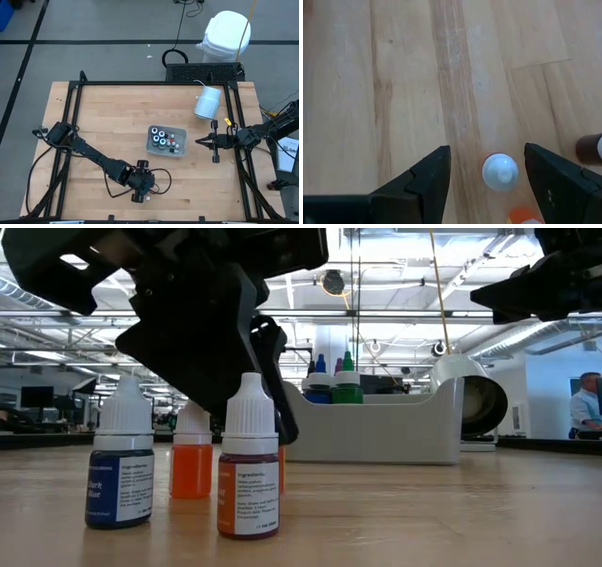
| 3D distance between the spot at pixel x=547, y=178 and the white cap seen at x=500, y=170 | 0.8 inches |
| more distant of the spot at pixel x=547, y=178 / the spot at pixel x=555, y=98 | the spot at pixel x=555, y=98 |
| the white cap seen at x=500, y=170 depth value | 3.5 inches |
| distance the spot at pixel x=513, y=147 to the spot at pixel x=591, y=173 | 2.5 inches |
| range to the spot at pixel x=591, y=173 | 2.6 inches |
